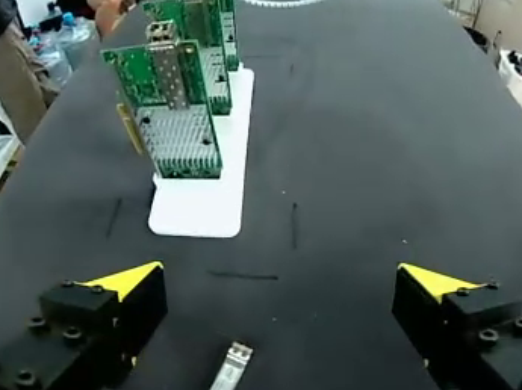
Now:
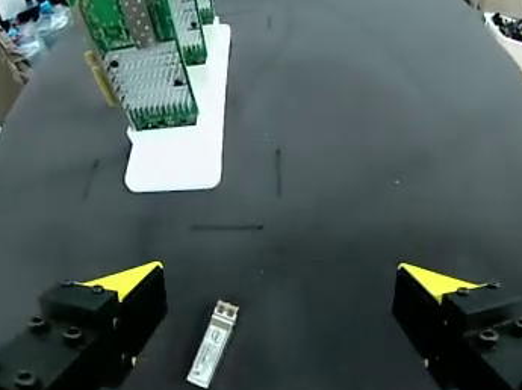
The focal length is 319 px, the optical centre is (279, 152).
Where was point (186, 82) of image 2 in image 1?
[214, 140]
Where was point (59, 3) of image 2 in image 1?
[82, 16]
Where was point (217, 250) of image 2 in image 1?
[234, 295]
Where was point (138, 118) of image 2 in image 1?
[164, 167]
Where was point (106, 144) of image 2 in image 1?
[130, 183]
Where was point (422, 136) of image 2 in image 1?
[431, 195]
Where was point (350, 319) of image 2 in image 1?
[351, 364]
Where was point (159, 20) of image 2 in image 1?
[192, 85]
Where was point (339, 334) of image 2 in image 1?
[340, 377]
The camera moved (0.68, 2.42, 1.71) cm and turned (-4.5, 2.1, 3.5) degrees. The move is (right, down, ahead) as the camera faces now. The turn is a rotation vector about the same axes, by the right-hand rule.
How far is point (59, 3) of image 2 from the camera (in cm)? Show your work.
Same point in image 1: (82, 16)
Lens distortion: too large to triangulate
Depth ≈ 139.3 cm
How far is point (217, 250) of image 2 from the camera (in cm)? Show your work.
Same point in image 1: (234, 295)
Lens distortion: too large to triangulate
Depth ≈ 20.7 cm
